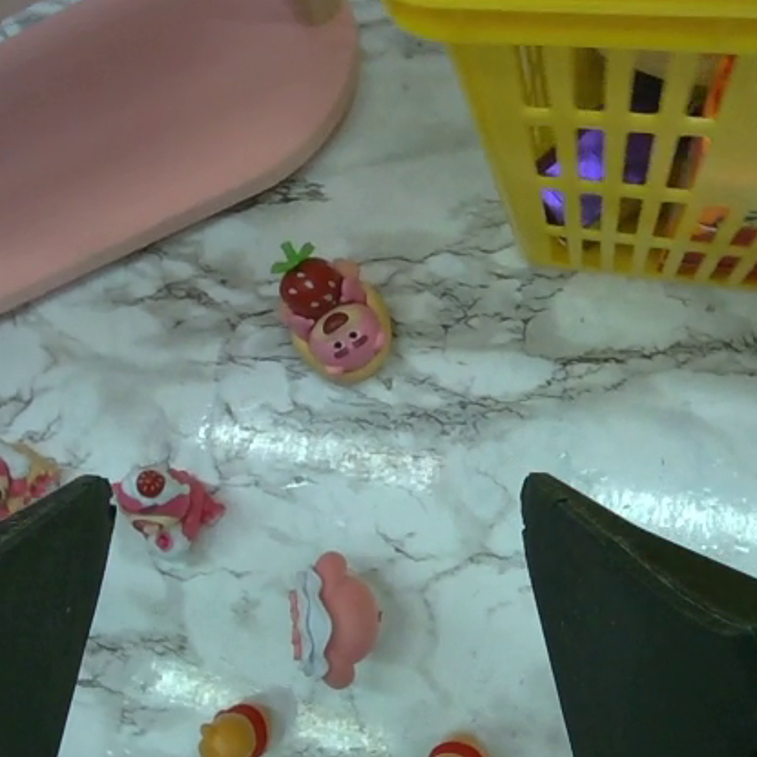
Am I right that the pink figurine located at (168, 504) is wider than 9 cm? No
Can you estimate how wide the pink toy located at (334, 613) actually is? Approx. 4.3 cm
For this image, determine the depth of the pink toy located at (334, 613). Approx. 31.0 cm
